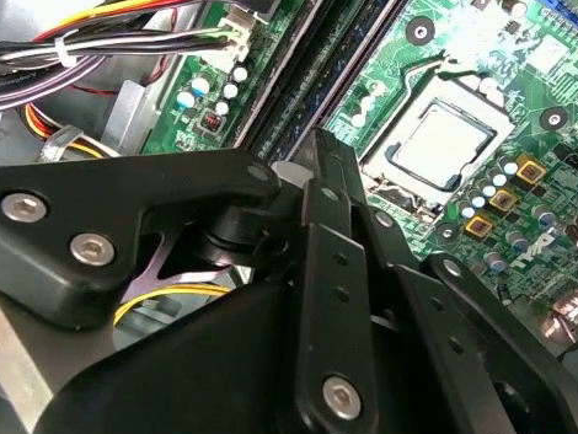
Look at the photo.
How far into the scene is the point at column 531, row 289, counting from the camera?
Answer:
27.5 cm
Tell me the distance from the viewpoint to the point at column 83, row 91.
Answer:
23.6 cm
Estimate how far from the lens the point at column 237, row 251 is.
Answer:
11.5 cm
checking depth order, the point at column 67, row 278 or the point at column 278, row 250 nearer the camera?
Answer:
the point at column 67, row 278
